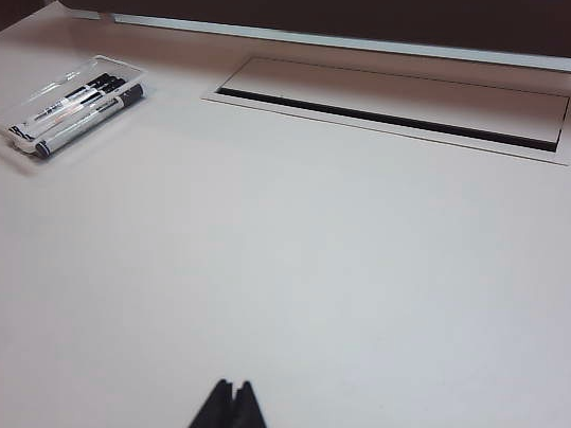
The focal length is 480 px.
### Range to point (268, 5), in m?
0.617 m.

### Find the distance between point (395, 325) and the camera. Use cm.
32.6 cm.

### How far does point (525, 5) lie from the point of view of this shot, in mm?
472 mm.

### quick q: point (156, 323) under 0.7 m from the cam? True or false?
True.

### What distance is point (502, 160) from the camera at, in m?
0.430 m.

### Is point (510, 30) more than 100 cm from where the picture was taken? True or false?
False.

